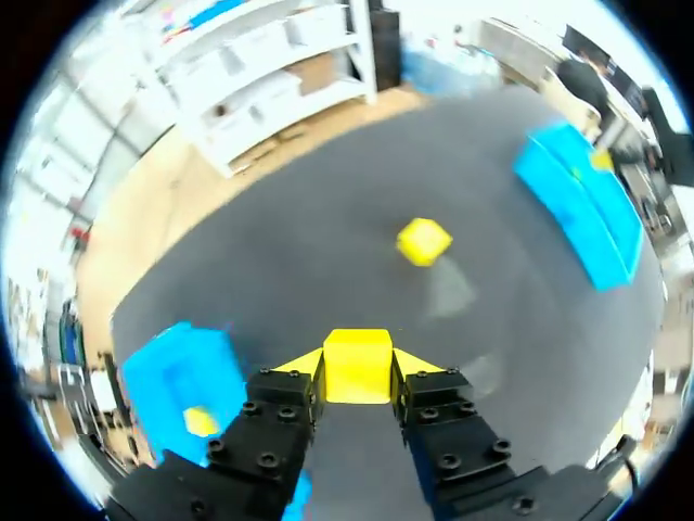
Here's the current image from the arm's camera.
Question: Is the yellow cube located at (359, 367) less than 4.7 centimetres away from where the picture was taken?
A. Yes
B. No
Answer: B.

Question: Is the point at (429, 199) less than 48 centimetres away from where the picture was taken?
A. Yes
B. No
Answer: A.

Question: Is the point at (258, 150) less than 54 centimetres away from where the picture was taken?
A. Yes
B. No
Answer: B.

